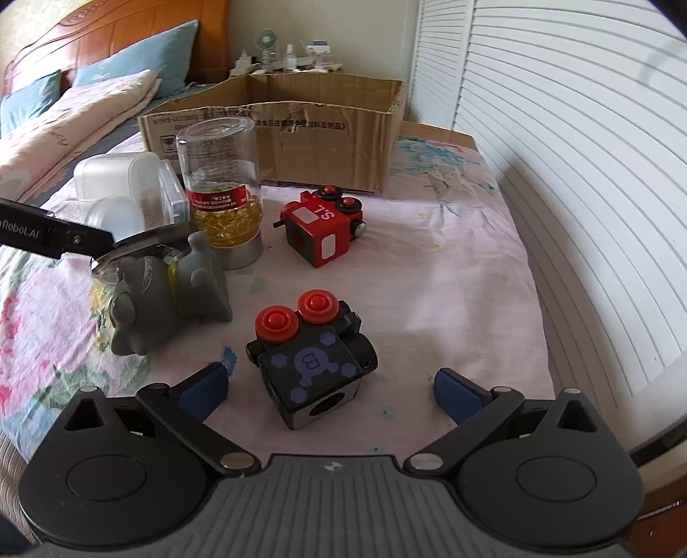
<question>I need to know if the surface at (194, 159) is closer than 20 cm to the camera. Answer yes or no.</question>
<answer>yes</answer>
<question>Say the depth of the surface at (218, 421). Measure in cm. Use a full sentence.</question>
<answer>The z-distance from the camera to the surface at (218, 421) is 14 cm.</answer>
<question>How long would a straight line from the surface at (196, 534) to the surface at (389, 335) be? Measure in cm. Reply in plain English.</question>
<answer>Straight-line distance, the surface at (196, 534) to the surface at (389, 335): 15 cm.</answer>
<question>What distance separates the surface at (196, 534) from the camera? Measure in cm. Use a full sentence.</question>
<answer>From the lens, the surface at (196, 534) is about 4 cm away.</answer>
